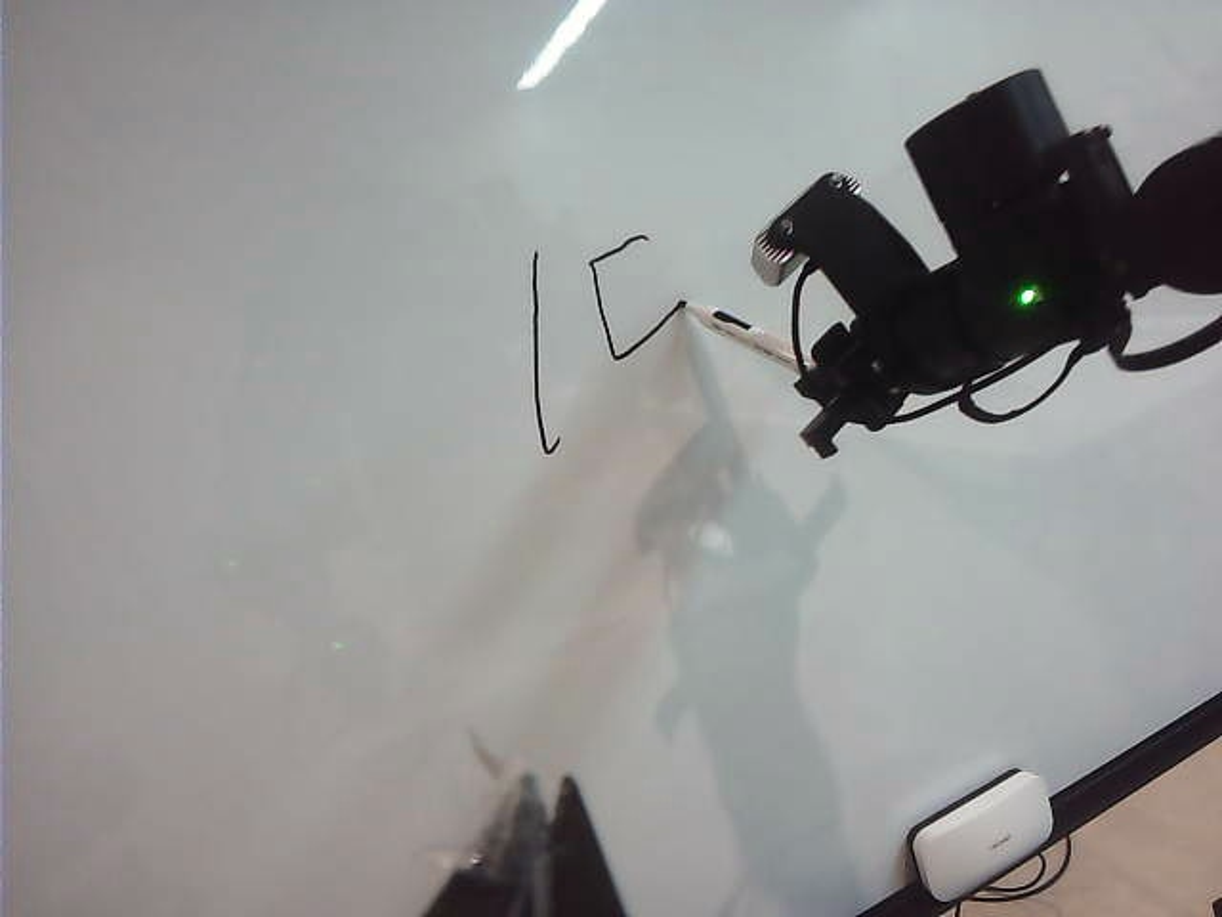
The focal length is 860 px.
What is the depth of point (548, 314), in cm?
56.6
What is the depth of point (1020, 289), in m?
0.378
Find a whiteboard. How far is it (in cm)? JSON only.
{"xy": [308, 564], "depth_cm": 53.2}
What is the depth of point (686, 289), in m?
0.597
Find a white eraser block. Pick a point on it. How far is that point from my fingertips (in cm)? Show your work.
Where the fingertips would meet: at (542, 808), depth ≈ 9.5 cm
White eraser block: at (982, 835), depth ≈ 69.6 cm
Ahead = object depth - fingertip depth = 69.6 - 9.5 = 60.1 cm
Right of the fingertips ≈ 29.3 cm
Down from the fingertips ≈ 26.2 cm
Total distance = sqrt(ahead^2 + right^2 + down^2) = sqrt(60.1^2 + 29.3^2 + 26.2^2) = 71.8 cm
